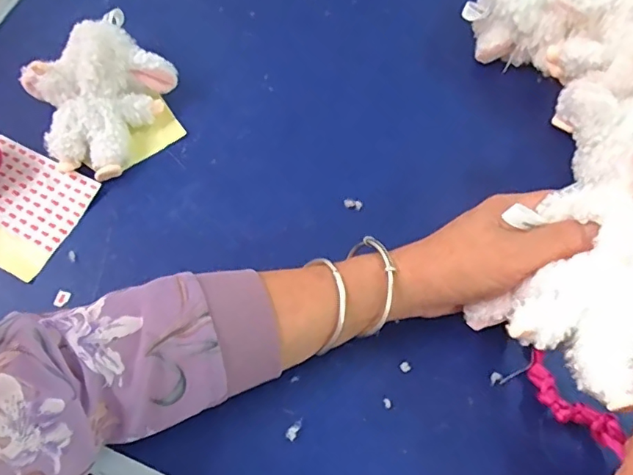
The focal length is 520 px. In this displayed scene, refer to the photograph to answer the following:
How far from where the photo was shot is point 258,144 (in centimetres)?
45.5

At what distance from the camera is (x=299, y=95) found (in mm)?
477

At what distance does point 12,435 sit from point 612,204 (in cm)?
35.4

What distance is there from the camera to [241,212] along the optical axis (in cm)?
42.9

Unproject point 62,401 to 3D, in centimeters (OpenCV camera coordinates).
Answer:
(-14.0, 9.0, 27.0)

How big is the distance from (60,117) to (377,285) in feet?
0.961

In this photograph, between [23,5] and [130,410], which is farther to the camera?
[23,5]

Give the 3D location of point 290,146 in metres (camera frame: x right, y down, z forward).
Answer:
(-0.024, -0.079, 0.456)

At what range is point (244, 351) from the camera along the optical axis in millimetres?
314

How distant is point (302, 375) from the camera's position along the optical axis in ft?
1.202

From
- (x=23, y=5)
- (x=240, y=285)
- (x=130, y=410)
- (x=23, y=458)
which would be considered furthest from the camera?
(x=23, y=5)

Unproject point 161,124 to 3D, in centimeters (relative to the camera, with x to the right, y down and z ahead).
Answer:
(-14.0, -10.1, 45.8)

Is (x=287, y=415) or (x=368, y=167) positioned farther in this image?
(x=368, y=167)

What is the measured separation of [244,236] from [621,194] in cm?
25.7

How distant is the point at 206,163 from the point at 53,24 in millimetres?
249

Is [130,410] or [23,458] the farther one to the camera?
[130,410]

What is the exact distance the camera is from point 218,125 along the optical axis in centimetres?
45.9

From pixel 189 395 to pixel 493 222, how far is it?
0.716 ft

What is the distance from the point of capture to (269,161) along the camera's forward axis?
0.449 metres

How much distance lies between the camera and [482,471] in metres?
0.343

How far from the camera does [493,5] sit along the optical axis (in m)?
0.467

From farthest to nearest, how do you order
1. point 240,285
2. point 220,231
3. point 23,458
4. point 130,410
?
point 220,231, point 240,285, point 130,410, point 23,458

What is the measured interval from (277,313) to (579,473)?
219 mm
